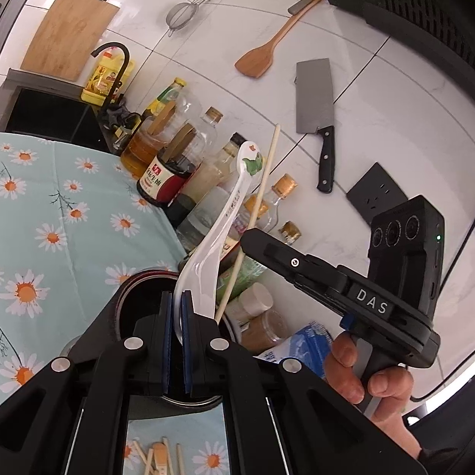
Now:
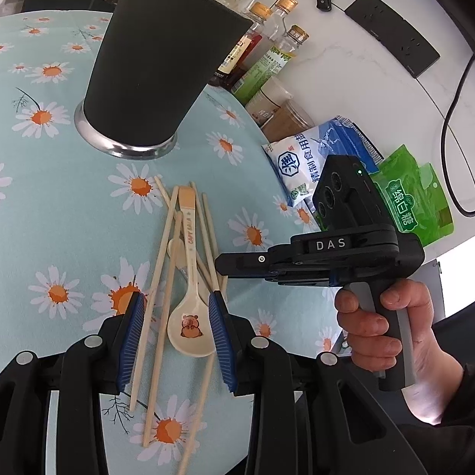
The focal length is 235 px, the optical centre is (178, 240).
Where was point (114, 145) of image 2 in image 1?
hidden
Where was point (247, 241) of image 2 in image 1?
[206, 467]
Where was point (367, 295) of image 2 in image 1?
moved
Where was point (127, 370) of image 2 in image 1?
on the gripper
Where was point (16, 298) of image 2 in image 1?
out of view
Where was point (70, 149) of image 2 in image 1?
hidden
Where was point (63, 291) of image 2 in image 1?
out of view
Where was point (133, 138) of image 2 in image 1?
hidden
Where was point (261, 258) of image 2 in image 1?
moved
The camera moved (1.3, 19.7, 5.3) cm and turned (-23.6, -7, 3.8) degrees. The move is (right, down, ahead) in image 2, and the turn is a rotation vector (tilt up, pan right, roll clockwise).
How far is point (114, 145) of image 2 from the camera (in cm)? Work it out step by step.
Match in image 1: hidden, so can't triangulate
Depth: about 20.6 cm
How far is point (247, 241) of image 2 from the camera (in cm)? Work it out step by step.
Match in image 1: (206, 467)
Lens distortion: too large to triangulate
Depth: about 24.4 cm
